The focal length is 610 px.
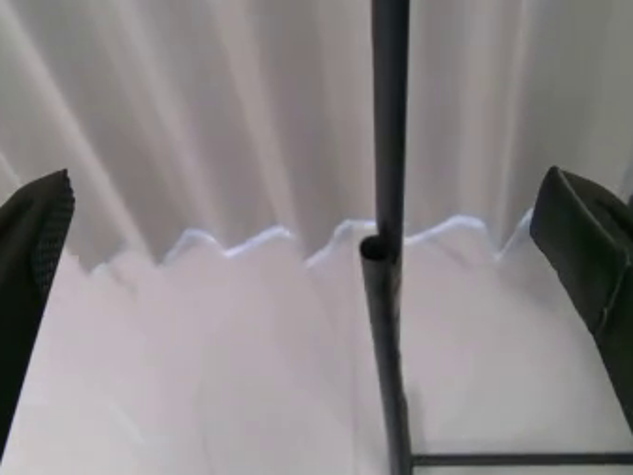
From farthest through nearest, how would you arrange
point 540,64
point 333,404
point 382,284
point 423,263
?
point 423,263, point 333,404, point 540,64, point 382,284

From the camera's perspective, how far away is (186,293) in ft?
4.664

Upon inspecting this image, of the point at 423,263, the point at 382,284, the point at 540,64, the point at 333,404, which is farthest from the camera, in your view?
the point at 423,263

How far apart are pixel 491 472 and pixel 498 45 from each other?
0.739m

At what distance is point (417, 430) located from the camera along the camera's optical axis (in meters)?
1.181

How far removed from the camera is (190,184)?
1.332 metres

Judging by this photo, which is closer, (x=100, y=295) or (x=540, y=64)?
(x=540, y=64)

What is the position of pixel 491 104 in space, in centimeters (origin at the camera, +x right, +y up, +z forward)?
(31.9, 24.8, 115.0)

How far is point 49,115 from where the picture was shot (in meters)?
1.132

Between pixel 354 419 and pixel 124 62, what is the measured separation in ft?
2.631

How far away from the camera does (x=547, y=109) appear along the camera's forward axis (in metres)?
1.164

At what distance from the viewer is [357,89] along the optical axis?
1.155m

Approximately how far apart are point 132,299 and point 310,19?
783 mm

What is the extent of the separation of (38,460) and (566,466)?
999mm

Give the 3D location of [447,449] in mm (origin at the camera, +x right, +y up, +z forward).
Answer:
(234, -385, 1155)

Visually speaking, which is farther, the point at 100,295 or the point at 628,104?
the point at 100,295

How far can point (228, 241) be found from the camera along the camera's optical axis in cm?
146.7

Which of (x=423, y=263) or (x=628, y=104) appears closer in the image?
(x=628, y=104)

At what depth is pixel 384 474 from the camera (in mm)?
1142

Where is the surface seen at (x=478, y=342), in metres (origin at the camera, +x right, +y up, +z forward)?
(0.321, -0.211, 1.282)

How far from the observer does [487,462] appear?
1.130 m

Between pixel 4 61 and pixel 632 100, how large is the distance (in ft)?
3.691

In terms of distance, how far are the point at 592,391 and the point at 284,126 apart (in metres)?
0.759
